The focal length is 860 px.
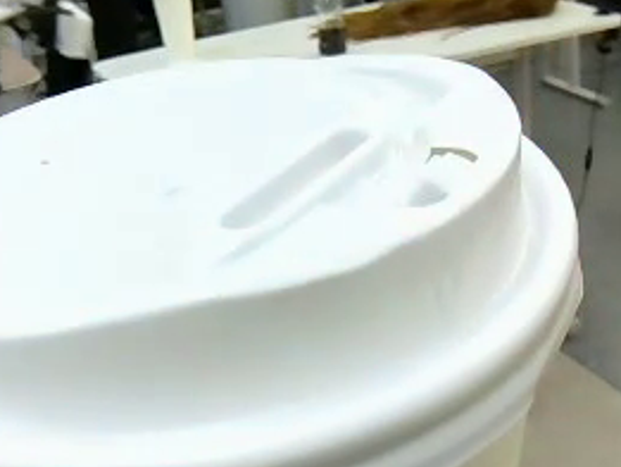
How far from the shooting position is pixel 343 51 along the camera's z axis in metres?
1.88

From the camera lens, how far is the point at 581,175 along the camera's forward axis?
3.33 meters

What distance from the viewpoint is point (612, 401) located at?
204.8 centimetres

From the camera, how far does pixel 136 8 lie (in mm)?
4604

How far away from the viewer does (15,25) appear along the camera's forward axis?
0.48 meters
